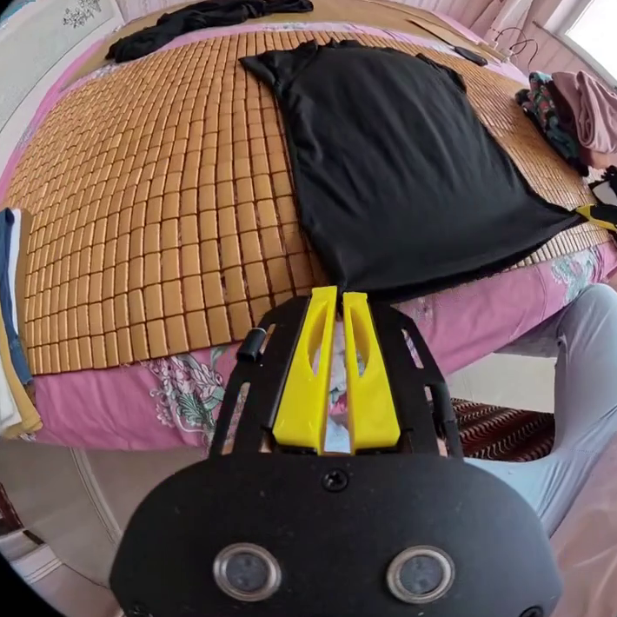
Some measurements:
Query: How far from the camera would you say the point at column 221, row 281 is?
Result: 27.7 cm or so.
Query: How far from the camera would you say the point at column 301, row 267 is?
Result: 28.2 cm or so.
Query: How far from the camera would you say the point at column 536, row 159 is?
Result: 38.4 cm or so.
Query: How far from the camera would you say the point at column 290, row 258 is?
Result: 28.4 cm or so.
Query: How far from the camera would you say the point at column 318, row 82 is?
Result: 35.8 cm or so.
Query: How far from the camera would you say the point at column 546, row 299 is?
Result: 31.3 cm or so.
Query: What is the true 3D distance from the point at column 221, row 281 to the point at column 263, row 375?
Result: Around 22.1 cm, point to point.
